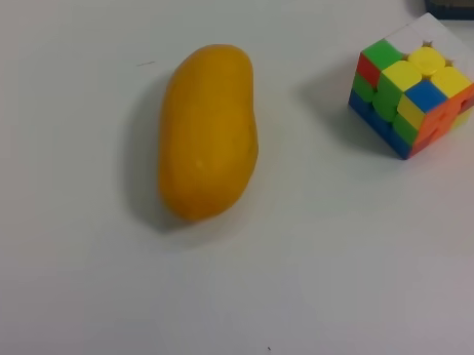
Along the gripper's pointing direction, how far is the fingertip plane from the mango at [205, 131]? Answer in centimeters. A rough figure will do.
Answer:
Along where the gripper points, the separation between its tips and the mango at [205, 131] is 16 cm.
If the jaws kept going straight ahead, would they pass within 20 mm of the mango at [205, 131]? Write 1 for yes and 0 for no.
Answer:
0
